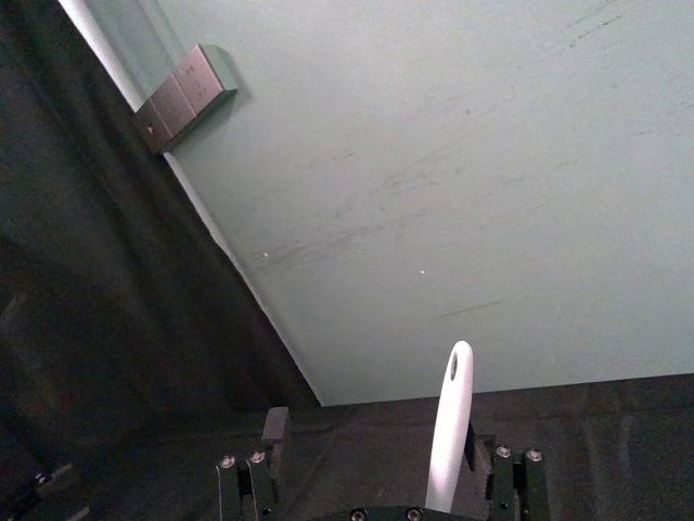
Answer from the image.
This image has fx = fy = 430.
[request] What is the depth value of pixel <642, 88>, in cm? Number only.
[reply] 50.5
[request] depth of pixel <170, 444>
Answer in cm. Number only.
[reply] 70.0
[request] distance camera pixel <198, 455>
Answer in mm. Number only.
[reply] 609
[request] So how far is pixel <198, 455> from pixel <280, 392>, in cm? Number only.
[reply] 37.3
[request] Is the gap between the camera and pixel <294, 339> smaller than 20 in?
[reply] No
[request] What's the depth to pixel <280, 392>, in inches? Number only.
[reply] 38.4
